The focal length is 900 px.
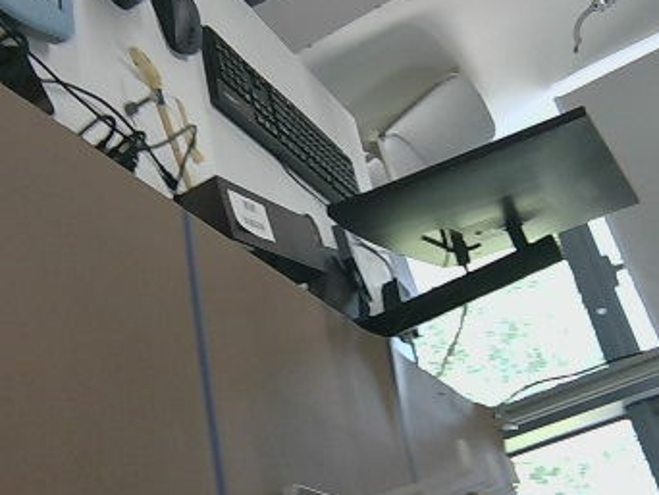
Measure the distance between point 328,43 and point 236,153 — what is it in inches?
50.13

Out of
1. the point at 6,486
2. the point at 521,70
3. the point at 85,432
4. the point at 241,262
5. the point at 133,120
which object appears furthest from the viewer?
the point at 521,70

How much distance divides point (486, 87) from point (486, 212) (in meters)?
1.64

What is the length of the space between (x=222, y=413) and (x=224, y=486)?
67mm

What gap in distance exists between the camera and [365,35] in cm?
246.1

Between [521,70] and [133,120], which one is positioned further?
[521,70]

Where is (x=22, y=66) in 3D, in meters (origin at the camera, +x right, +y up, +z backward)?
(-0.249, 0.146, -0.730)

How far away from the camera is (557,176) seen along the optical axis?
113.4 centimetres

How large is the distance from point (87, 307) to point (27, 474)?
151mm

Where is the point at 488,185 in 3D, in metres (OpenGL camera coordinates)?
(0.192, 0.074, -1.093)

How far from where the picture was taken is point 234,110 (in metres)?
1.27

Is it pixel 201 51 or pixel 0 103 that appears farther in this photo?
pixel 201 51

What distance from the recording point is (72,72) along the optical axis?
96.2 cm

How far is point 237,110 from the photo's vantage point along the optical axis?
1.28m

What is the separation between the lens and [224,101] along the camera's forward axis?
4.130 feet

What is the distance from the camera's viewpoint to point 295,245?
3.698ft

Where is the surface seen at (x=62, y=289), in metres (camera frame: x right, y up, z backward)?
(-0.188, -0.030, -0.627)

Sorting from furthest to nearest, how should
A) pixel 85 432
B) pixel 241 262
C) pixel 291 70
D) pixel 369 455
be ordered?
pixel 291 70 → pixel 369 455 → pixel 241 262 → pixel 85 432

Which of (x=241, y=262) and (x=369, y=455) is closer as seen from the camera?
(x=241, y=262)

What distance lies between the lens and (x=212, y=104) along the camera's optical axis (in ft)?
4.11

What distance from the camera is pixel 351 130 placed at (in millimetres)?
1816

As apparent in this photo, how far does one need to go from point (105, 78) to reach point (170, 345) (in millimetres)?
422

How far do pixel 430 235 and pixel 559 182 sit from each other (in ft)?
0.60
